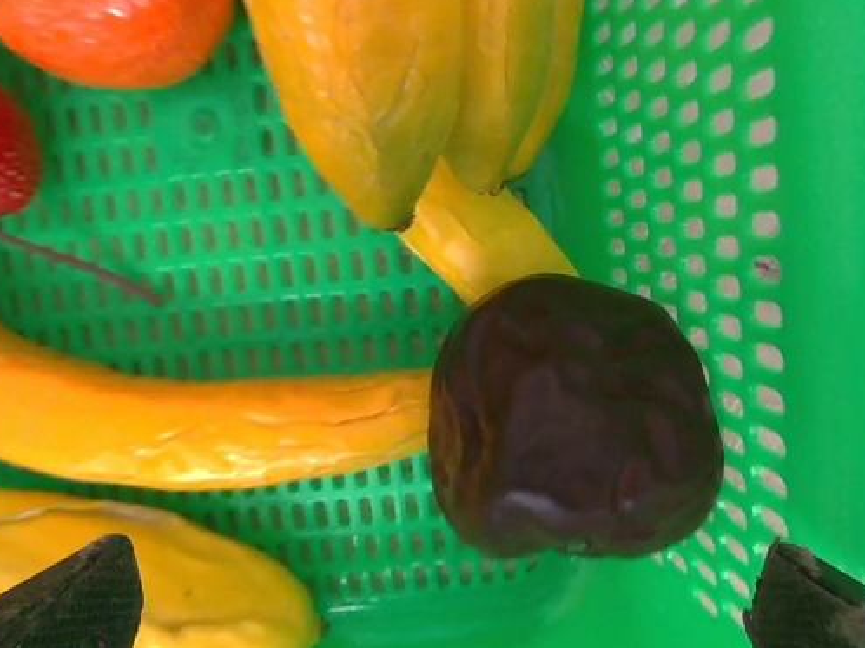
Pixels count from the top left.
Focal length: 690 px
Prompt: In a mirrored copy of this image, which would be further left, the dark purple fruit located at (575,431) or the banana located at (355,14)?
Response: The dark purple fruit

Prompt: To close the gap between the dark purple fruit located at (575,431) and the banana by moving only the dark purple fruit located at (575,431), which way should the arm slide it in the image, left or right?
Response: Left

